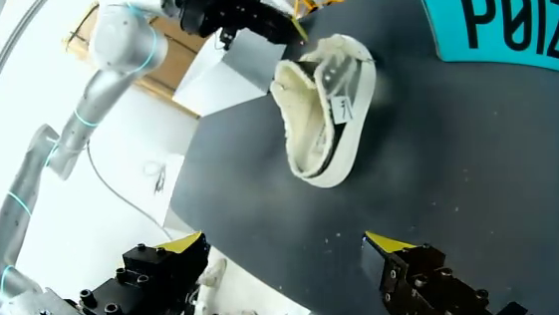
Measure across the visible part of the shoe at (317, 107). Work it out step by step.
True span ≈ 12.7 cm
Edge pixels: (272, 95), (364, 120)
Span in the image = √((364 − 272)² + (120 − 95)²) = 95 px
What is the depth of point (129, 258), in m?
0.061
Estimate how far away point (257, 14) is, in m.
0.228
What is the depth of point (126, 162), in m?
1.195
